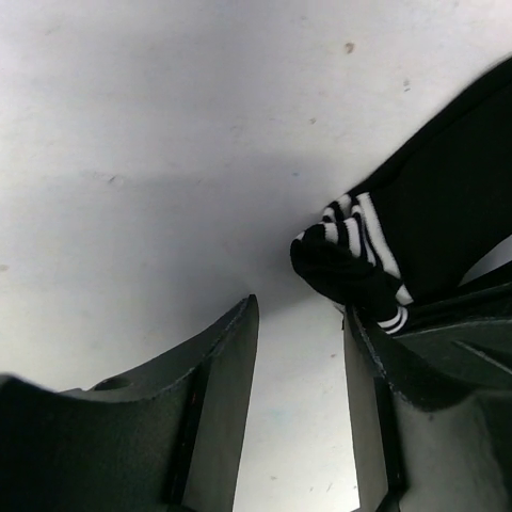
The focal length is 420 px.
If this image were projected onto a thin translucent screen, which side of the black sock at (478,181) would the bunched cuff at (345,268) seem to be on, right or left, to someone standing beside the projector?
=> left
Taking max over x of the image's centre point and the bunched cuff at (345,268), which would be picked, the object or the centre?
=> the object
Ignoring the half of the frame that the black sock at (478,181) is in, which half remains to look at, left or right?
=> left
